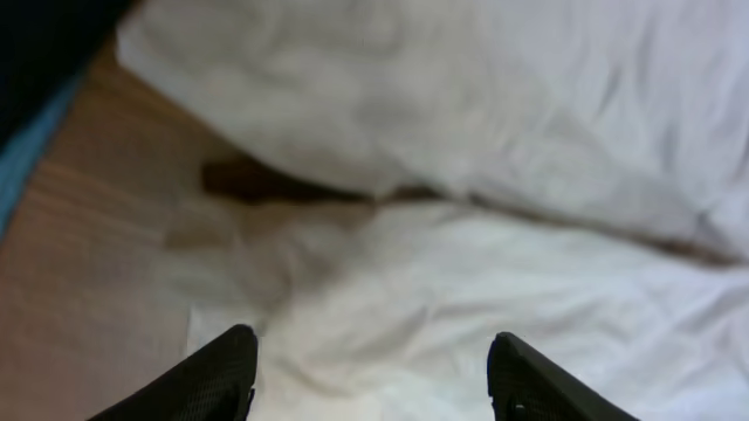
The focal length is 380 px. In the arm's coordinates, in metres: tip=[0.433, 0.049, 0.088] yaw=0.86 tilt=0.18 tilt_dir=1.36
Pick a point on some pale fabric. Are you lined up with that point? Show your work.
Pale fabric: at (468, 269)
Spot straight below the gripper: (342, 210)
Gap right in the image ≈ 0.068 m
Gap up in the image ≈ -0.038 m
Image right, in the arm's axes = (cos(yaw), sin(yaw)) = (cos(0.86), sin(0.86)) = (0.652, 0.758)
Image up, in the arm's axes = (-sin(yaw), cos(yaw)) = (-0.758, 0.652)
Move = gap right × image right + gap up × image up = 0.068 × (0.652, 0.758) + (-0.038) × (-0.758, 0.652) = (0.073, 0.027) m
Target = tip + move = (0.433, 0.049) + (0.073, 0.027) = (0.506, 0.076) m
Length of the move = √(0.073² + 0.027²) = 0.078 m
Lined up (within 0.02 m)? 0.078 ≥ 0.02, so no
